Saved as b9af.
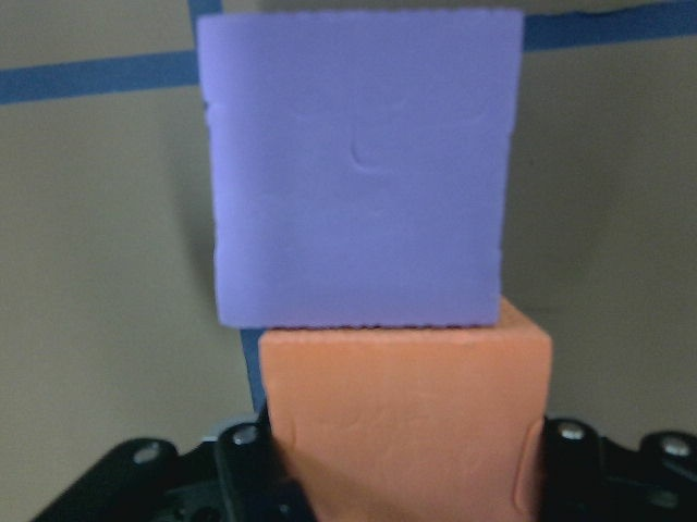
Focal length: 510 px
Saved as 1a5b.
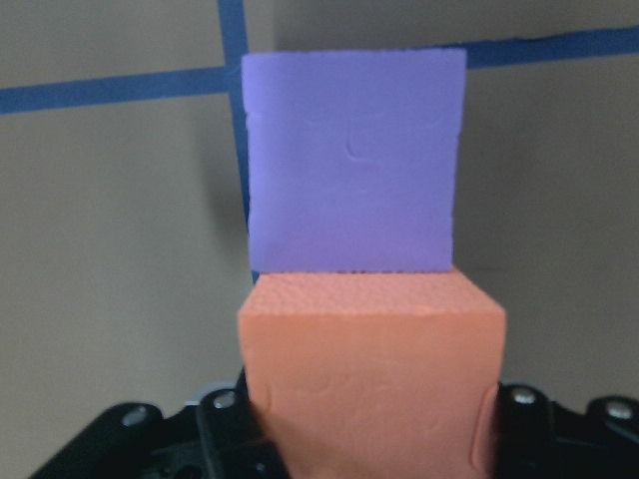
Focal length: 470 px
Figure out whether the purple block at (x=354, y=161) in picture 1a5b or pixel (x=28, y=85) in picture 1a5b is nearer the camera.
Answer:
The purple block at (x=354, y=161) in picture 1a5b.
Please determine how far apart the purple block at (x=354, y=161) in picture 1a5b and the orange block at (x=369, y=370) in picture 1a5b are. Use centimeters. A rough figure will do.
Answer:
Around 5 cm.
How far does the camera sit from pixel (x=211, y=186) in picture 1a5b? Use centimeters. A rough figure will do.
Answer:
Around 19 cm.
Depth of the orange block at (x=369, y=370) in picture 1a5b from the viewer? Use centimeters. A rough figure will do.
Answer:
Around 10 cm.
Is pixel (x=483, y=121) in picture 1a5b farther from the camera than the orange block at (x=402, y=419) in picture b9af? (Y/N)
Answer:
Y.
